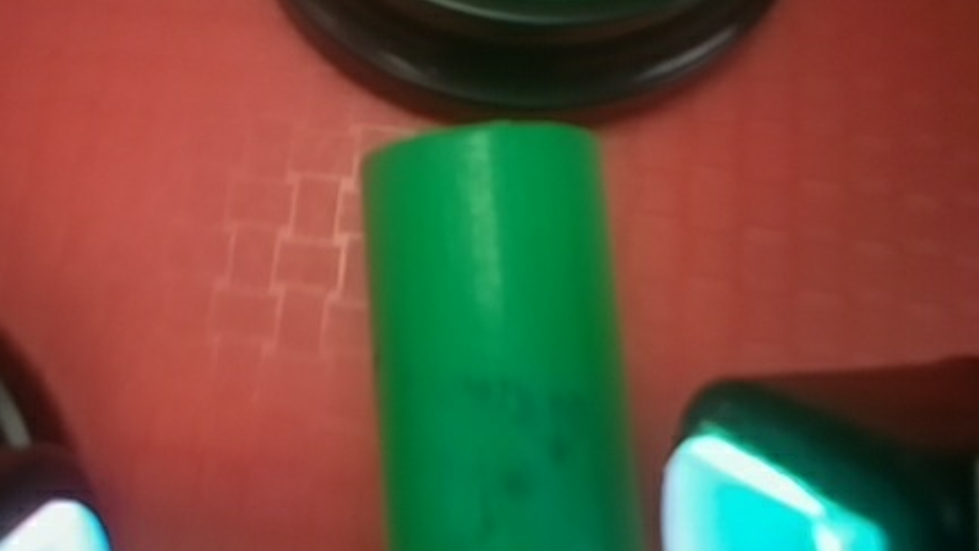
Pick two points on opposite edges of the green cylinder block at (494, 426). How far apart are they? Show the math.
Actual size ~ 2.8 cm
Endpoints: (382, 435), (628, 416)
Apparent size = sqrt((628 - 382)**2 + (435 - 416)**2) = 247 px
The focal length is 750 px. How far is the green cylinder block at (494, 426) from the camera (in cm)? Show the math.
Distance from the camera = focal length * actual size / apparent size = 750 * 2.8 / 247 = 8.5 cm
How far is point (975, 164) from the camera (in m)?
0.114
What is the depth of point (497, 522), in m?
0.076
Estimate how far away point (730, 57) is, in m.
0.117
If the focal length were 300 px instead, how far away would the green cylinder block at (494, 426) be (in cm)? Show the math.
Distance from the camera = focal length * actual size / apparent size = 300 * 2.8 / 247 = 3.4 cm
